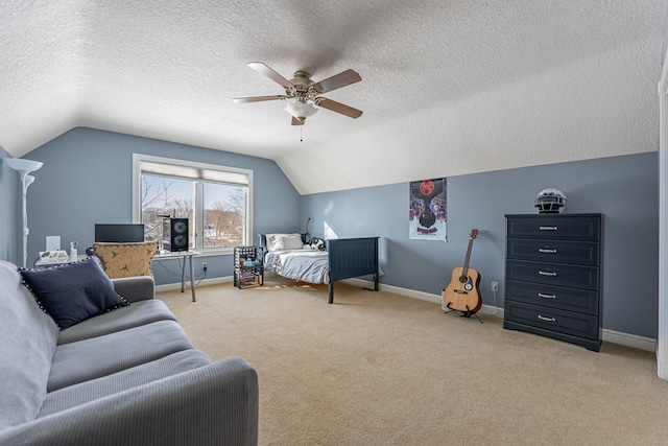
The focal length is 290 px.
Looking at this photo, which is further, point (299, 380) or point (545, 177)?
point (545, 177)

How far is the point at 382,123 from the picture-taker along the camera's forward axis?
12.1 ft

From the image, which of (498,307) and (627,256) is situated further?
(498,307)

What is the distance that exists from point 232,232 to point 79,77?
3.28m

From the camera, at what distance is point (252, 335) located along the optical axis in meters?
2.80

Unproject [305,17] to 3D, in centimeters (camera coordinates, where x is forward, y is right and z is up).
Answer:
(183, -18, 131)

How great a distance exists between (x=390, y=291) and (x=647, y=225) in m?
2.96

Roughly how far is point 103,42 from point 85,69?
53 centimetres

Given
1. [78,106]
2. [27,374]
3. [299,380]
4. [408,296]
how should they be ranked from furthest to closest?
[408,296] → [78,106] → [299,380] → [27,374]

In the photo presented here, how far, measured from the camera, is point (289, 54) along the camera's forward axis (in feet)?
7.36

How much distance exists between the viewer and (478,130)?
319cm

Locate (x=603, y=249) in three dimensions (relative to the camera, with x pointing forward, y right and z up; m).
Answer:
(2.70, 2.54, -0.25)

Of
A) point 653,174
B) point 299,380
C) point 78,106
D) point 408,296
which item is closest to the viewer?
point 299,380

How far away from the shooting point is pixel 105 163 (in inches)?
160

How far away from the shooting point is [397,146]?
13.0 feet

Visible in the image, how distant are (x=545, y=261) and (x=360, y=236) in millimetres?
2832

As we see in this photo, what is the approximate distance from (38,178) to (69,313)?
3018mm

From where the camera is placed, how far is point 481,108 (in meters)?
2.95

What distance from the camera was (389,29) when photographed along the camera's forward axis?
1930mm

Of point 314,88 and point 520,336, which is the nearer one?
point 314,88

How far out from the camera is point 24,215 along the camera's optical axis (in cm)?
307

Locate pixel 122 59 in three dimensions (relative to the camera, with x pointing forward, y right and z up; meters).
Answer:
(2.26, -1.66, 1.29)

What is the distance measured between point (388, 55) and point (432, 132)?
1487 mm
